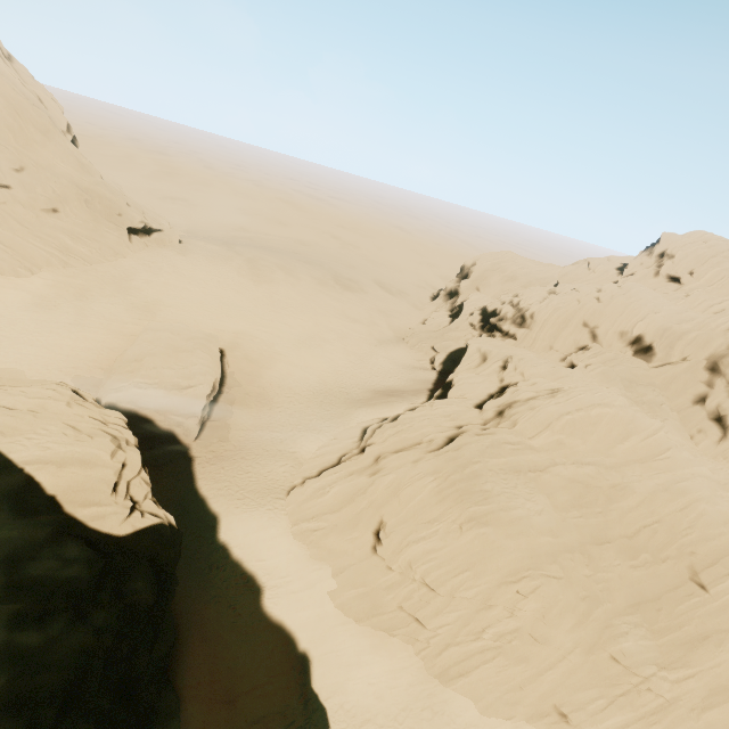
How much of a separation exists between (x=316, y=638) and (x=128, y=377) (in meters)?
22.7

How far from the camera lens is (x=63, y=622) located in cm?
1220

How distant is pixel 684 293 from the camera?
40.6m

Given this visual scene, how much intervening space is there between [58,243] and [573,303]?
56.0 metres

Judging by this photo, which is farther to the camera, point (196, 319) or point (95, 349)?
point (196, 319)

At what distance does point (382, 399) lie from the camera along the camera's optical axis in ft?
129

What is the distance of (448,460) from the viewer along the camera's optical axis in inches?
923

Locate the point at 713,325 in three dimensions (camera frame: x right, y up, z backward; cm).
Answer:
(3430, 386, -3581)

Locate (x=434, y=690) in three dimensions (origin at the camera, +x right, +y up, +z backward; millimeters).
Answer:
(4111, -19151, -21391)

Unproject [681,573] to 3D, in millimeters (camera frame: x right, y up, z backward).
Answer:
(20765, -13682, -23859)

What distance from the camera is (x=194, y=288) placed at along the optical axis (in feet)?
140

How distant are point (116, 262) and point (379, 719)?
47645 millimetres

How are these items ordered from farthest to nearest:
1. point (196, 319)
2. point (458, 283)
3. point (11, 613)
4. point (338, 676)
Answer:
point (458, 283)
point (196, 319)
point (338, 676)
point (11, 613)

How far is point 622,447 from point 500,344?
1940cm

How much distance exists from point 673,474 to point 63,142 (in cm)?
6497

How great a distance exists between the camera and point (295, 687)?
20.2 m

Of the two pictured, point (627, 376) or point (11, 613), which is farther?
point (627, 376)

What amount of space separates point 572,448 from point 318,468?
1897 cm

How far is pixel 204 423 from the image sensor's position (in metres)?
31.6

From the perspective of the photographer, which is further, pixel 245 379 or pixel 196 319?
pixel 196 319

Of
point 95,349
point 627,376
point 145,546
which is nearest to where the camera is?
point 145,546

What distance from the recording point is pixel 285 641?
21359mm

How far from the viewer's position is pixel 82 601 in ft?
42.5
